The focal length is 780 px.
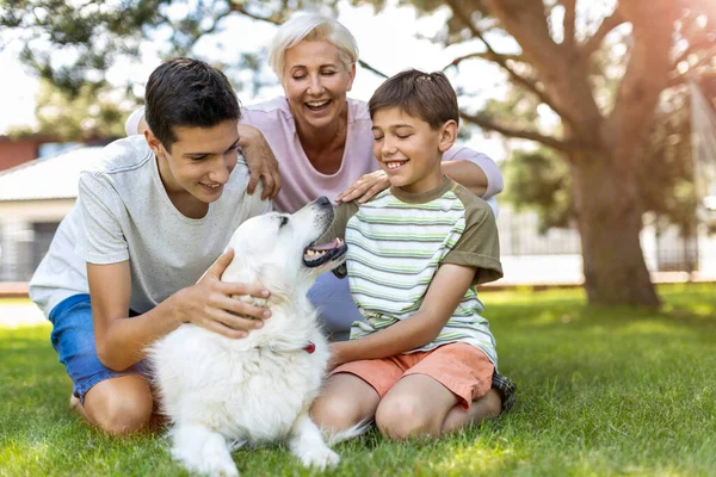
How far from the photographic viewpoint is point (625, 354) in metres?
5.06

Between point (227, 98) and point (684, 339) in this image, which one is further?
point (684, 339)

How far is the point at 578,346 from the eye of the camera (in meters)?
5.82

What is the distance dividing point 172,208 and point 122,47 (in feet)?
12.4

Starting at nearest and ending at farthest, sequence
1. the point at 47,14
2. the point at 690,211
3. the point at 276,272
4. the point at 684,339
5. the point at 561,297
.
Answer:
1. the point at 276,272
2. the point at 47,14
3. the point at 684,339
4. the point at 561,297
5. the point at 690,211

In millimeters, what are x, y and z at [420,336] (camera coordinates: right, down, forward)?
(226, 356, 2809)

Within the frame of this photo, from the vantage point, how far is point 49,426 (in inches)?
123

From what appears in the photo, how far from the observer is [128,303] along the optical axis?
288 cm

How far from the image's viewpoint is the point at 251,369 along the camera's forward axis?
2521 mm

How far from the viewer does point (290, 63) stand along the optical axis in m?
3.39

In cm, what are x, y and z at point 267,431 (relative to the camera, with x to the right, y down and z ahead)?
(-29, 63, 253)

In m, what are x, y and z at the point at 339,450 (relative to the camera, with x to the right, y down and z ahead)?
(-0.06, 0.67, 2.47)

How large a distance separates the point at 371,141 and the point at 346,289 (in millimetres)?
712

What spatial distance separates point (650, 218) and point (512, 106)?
23.3 feet

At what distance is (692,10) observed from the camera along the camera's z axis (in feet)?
24.2

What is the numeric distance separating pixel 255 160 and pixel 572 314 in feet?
21.3

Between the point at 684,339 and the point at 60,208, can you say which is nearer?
the point at 684,339

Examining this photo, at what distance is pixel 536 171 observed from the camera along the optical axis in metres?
17.1

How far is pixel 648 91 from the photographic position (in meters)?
8.64

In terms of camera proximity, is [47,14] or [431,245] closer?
[431,245]

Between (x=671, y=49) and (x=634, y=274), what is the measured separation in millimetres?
2559

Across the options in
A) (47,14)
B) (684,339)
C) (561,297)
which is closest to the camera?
(47,14)

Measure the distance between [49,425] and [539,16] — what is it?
7.01m
